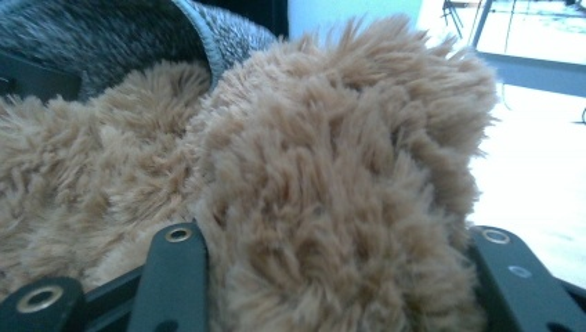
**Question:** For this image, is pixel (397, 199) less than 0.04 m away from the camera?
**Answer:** nope

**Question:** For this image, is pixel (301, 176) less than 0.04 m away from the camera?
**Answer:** nope

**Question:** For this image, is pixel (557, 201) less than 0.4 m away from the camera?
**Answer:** yep

